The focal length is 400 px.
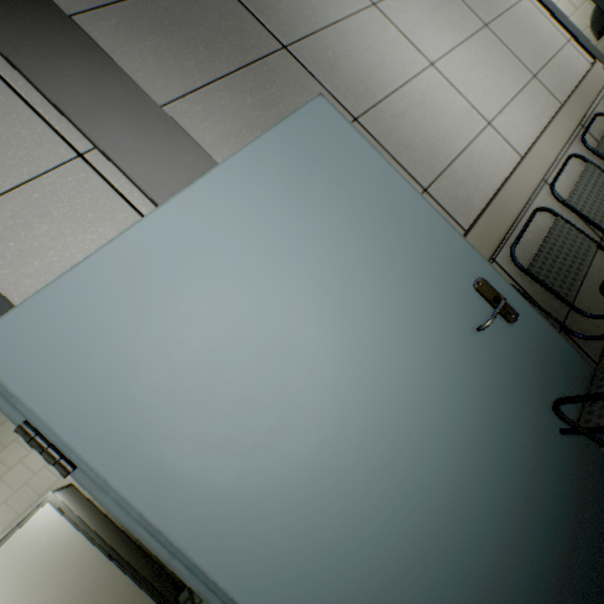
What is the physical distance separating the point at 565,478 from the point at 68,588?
461 cm

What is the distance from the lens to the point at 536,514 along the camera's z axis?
1340mm

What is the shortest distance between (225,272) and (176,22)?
1.25 metres

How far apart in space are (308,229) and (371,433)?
72cm

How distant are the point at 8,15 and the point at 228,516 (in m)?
1.84

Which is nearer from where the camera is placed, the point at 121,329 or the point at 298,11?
the point at 121,329

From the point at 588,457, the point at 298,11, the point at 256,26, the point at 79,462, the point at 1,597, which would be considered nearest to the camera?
the point at 79,462

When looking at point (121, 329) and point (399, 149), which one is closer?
point (121, 329)

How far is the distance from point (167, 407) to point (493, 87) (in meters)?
2.65

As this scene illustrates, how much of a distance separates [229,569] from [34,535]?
4117 millimetres

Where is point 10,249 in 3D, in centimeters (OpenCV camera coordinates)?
(-87, -16, 124)

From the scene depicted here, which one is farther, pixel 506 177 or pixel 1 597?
pixel 1 597

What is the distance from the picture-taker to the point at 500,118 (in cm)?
236

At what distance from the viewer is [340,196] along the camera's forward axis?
1475 millimetres

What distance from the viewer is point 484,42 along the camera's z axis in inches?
102

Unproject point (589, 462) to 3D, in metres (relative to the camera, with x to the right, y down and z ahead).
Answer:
(1.10, 0.61, 1.46)

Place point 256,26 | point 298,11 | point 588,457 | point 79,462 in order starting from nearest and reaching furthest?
point 79,462, point 588,457, point 256,26, point 298,11

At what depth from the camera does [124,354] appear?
1132 millimetres

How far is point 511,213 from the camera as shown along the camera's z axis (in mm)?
2020

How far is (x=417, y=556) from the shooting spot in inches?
47.1

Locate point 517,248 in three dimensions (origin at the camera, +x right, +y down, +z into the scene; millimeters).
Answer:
(1138, -283, 2015)

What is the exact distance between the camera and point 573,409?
1506 mm

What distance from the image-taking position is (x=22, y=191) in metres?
1.30
